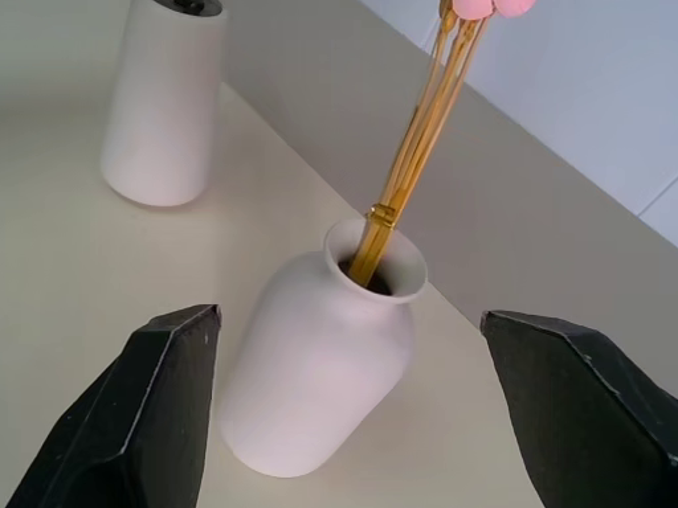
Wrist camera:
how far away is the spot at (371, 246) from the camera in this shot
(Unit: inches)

I'd estimate 9.0 inches.

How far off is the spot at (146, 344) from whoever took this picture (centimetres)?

Approximately 7.3 centimetres.

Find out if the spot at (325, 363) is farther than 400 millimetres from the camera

no

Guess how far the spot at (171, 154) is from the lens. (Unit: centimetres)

34.9 centimetres, roughly.

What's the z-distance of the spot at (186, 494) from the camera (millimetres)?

Roughly 76 millimetres from the viewpoint.

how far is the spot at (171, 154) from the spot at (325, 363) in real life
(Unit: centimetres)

My estimate is 20.3 centimetres.

